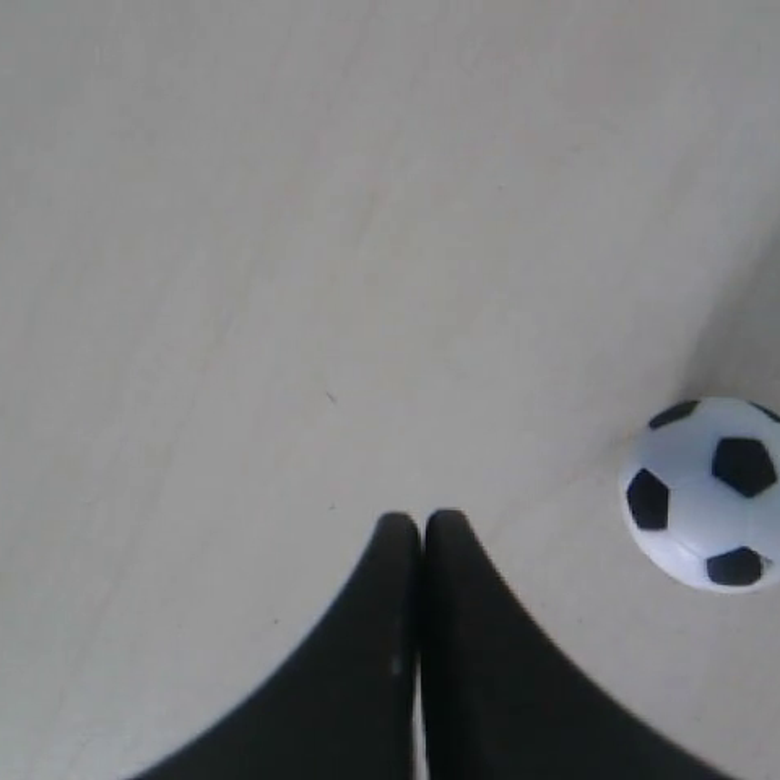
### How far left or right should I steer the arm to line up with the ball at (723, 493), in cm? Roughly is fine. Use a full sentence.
I need to move sideways to line up with the ball at (723, 493), and the move is 5 centimeters right.

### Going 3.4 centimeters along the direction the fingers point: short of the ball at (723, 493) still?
No.

